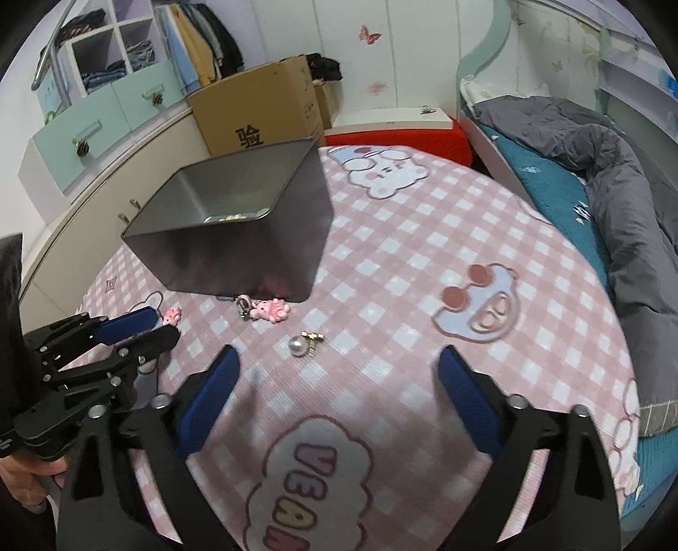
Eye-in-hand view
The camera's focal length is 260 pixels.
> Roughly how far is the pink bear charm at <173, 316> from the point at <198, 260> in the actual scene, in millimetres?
approximately 62 millimetres
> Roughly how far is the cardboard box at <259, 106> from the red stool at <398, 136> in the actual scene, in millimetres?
approximately 704 millimetres
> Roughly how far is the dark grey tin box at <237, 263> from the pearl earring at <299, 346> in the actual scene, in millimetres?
approximately 58 millimetres
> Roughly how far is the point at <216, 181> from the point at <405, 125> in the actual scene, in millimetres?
approximately 1263 millimetres
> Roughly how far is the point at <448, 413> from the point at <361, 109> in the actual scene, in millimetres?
approximately 1677 millimetres
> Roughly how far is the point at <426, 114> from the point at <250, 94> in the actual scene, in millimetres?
approximately 946 millimetres
